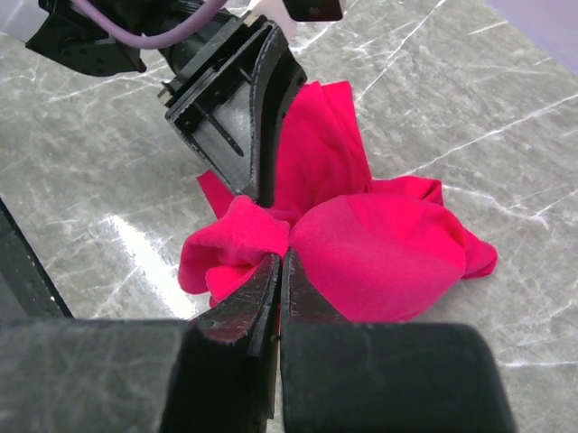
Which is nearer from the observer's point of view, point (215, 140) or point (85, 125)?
point (215, 140)

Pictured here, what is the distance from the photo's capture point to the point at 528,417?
1.229ft

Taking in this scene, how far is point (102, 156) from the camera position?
1.532 feet

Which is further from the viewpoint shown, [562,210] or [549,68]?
[549,68]

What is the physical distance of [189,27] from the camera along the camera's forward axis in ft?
0.792

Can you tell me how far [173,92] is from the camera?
9.63 inches

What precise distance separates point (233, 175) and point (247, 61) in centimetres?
7.9

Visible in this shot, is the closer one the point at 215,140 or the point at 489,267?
the point at 215,140

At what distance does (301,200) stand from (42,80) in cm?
41.2

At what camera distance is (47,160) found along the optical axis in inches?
18.40

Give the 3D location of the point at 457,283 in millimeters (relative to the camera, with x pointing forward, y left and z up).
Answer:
(411, -188, -80)

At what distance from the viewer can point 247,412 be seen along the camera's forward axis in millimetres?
65

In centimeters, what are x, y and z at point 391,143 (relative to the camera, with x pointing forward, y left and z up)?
(46.3, -12.5, 9.2)

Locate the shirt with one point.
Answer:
(379,253)

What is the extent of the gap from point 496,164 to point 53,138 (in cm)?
58.7

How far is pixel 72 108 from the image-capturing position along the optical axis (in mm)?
488

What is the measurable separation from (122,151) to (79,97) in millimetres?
111

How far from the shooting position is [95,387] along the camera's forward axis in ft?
0.099
